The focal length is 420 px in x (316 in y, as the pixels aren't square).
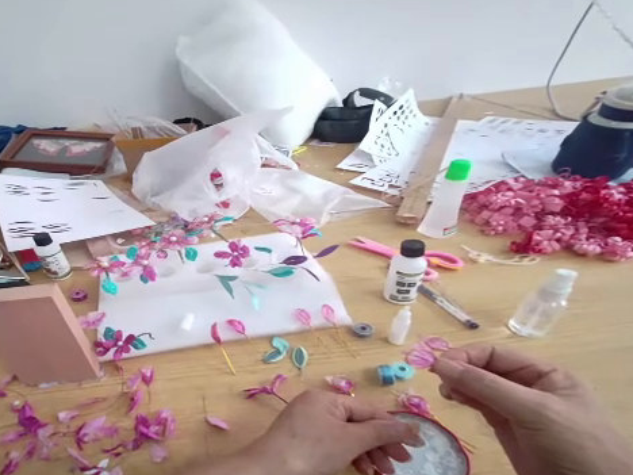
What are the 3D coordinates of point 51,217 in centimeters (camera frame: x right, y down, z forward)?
(-39.7, -4.1, 56.1)

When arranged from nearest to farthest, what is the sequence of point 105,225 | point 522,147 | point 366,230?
point 105,225 < point 366,230 < point 522,147

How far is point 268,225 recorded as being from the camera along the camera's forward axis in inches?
26.12

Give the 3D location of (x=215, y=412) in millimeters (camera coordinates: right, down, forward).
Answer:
(-87, 203, 361)

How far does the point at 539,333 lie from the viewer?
1.627ft

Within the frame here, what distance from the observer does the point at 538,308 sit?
0.48 meters

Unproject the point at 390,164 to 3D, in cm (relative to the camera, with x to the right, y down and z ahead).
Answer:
(12.5, -18.3, 88.0)

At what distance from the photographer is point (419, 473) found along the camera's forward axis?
34.4 centimetres

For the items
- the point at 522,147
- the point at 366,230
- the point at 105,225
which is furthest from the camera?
the point at 522,147

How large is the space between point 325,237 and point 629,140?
452mm

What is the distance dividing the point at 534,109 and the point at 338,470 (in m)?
1.19

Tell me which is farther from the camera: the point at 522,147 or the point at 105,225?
the point at 522,147

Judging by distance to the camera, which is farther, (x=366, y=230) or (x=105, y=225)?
(x=366, y=230)

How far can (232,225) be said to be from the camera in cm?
64.8

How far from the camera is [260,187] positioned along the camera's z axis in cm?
73.8

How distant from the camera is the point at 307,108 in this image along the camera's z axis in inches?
38.89

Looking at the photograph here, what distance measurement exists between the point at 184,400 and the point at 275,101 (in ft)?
2.70

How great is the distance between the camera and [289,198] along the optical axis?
0.71 metres

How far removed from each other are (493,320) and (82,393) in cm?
42.3

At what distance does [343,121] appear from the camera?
1.00 metres

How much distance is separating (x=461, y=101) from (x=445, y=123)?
0.20 metres

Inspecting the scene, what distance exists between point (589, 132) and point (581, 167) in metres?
0.06
